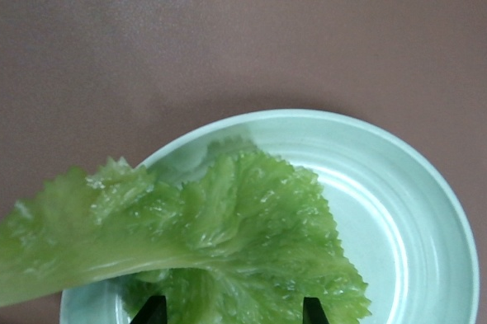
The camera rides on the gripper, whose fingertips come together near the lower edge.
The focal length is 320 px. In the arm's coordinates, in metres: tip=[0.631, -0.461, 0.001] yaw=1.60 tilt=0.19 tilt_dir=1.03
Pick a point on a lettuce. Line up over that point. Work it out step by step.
Lettuce: at (235, 213)
Spot straight below the gripper: (234, 322)
Error right in the image ≈ 0.001 m
Error up in the image ≈ 0.061 m
Image right, in the arm's axes = (cos(yaw), sin(yaw)) = (cos(1.60), sin(1.60)) = (-0.029, 1.000)
Image up, in the arm's axes = (-sin(yaw), cos(yaw)) = (-1.000, -0.029)
Move = error right × image right + error up × image up = 0.001 × (-0.029, 1.000) + 0.061 × (-1.000, -0.029) = (-0.061, -0.001) m
Goal = tip + move = (0.631, -0.461) + (-0.061, -0.001) = (0.570, -0.462) m
Length of the move = √((-0.061)² + (-0.001)²) = 0.061 m
Lined up already (within 0.02 m)? 0.061 ≥ 0.02, so no
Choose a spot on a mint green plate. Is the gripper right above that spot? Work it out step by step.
Mint green plate: at (417, 239)
Spot straight below the gripper: (234, 322)
Error right in the image ≈ 0.096 m
Error up in the image ≈ 0.039 m
Image right, in the arm's axes = (cos(yaw), sin(yaw)) = (cos(1.60), sin(1.60)) = (-0.029, 1.000)
Image up, in the arm's axes = (-sin(yaw), cos(yaw)) = (-1.000, -0.029)
Move = error right × image right + error up × image up = 0.096 × (-0.029, 1.000) + 0.039 × (-1.000, -0.029) = (-0.042, 0.095) m
Goal = tip + move = (0.631, -0.461) + (-0.042, 0.095) = (0.589, -0.366) m
Length of the move = √((-0.042)² + 0.095²) = 0.104 m
Lined up (within 0.02 m)? 0.104 ≥ 0.02, so no
